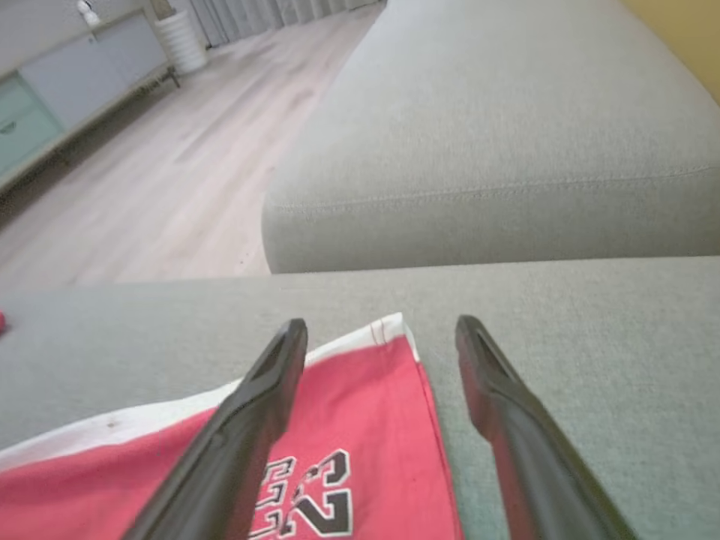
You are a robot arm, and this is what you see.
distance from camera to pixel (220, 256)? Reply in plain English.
Around 105.9 centimetres.
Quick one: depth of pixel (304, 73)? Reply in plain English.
Pixel (304, 73) sits about 214.6 centimetres away.
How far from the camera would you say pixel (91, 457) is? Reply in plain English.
Estimated at 18.7 centimetres.
